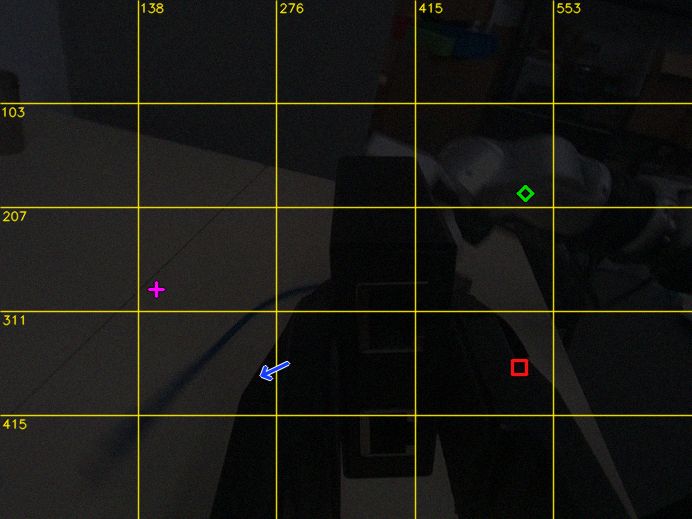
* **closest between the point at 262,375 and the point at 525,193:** the point at 262,375
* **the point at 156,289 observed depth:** 14.8 inches
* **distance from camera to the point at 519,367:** 2.5 inches
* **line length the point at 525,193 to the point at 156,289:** 12.5 inches
